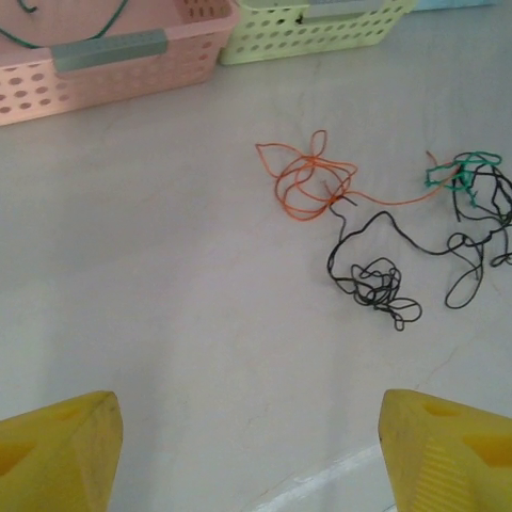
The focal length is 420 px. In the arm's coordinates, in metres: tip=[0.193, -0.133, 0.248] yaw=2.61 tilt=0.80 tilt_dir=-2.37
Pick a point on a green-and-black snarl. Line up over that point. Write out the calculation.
Green-and-black snarl: pixel (486, 202)
Where the gripper would land: (168, 399)
Error right in the image ≈ 0.321 m
Error up in the image ≈ 0.190 m
Image right, in the arm's axes = (cos(yaw), sin(yaw)) = (cos(2.61), sin(2.61)) = (-0.862, 0.507)
Image up, in the arm's axes = (-sin(yaw), cos(yaw)) = (-0.507, -0.862)
Move = error right · image right + error up · image up = 0.321 · (-0.862, 0.507) + 0.190 · (-0.507, -0.862) = (-0.373, -0.001) m
Target = tip + move = (0.193, -0.133) + (-0.373, -0.001) = (-0.180, -0.134) m
Length of the move = √((-0.373)² + (-0.001)²) = 0.373 m
Lined up before the move (within 0.02 m)? 0.373 ≥ 0.02, so no
